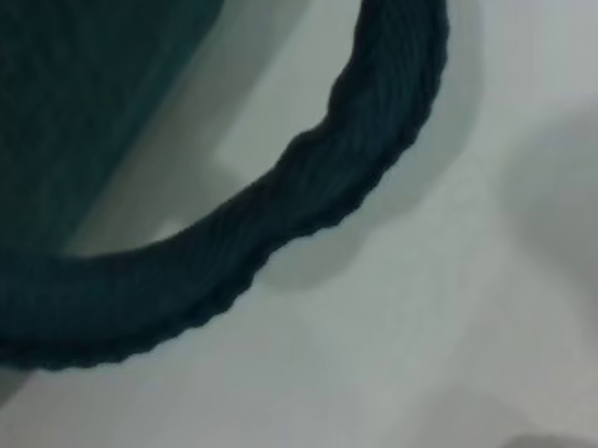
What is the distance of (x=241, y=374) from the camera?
0.837ft

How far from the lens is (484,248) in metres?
0.25

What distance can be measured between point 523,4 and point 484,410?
9.2 cm

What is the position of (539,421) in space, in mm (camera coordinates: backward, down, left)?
(-243, 42, -51)

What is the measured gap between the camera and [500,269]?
24.9cm

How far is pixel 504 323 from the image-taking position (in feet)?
0.81

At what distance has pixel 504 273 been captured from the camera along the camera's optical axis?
24.9 centimetres

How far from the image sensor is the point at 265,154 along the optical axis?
10.42 inches

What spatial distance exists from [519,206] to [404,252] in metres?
0.03

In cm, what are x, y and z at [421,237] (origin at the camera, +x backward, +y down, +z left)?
(-25.3, 0.3, -2.8)

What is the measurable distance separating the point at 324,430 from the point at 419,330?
0.03 metres

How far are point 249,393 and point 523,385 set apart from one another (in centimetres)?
6.0

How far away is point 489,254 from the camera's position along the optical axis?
0.25 meters

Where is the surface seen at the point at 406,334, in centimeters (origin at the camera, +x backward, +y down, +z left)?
(-25.1, 2.4, -2.4)

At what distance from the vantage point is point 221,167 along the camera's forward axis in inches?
10.45

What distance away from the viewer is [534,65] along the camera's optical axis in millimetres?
255

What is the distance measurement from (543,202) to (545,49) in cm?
3.5

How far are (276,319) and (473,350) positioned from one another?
1.74 inches
